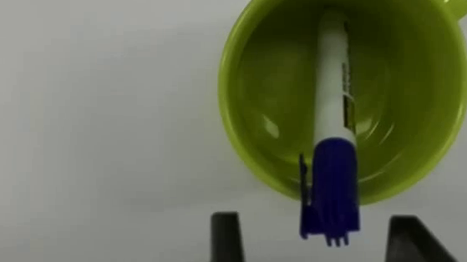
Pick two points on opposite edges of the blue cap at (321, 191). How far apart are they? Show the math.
True span ≈ 2.0 cm
Edges: (301, 192), (357, 191)
Apparent span = √((357 − 301)² + (192 − 191)²) = 56 px
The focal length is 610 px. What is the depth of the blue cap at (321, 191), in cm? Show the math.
Distance = focal length × true span ÷ apparent span = 610 × 2.0 ÷ 56 = 21.8 cm
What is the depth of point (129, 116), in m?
0.312
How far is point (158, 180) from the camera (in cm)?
31.6
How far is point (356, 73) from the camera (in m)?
0.298
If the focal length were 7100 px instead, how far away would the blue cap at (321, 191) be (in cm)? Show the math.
Distance = focal length × true span ÷ apparent span = 7100 × 2.0 ÷ 56 = 253.6 cm
